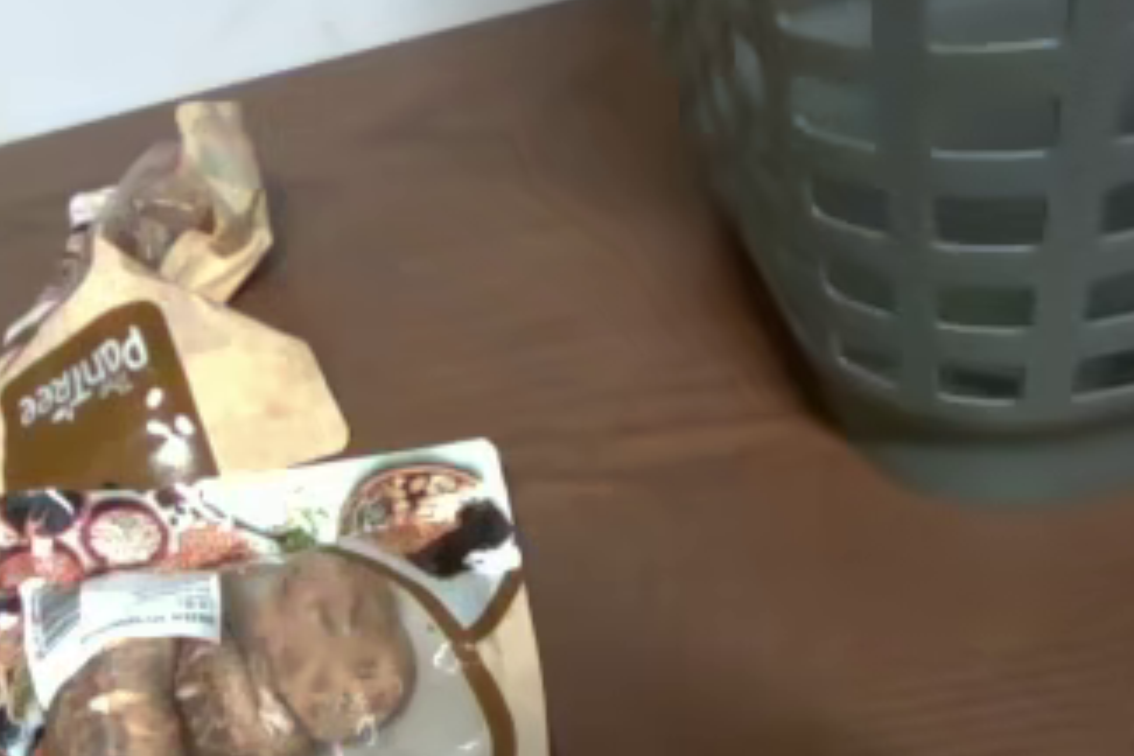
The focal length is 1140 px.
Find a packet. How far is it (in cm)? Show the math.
Location: (278, 666)
Edge pixels: (25, 742), (542, 718)
Size in the image = sqrt((542 - 25)^2 + (742 - 718)^2) = 518 px
Real size ≈ 12.0 cm
Depth = focal length * real size / size in the image = 1140 * 12.0 / 518 = 26.4 cm
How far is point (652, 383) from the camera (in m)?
0.358
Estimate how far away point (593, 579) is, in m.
0.306
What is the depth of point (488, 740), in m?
0.266
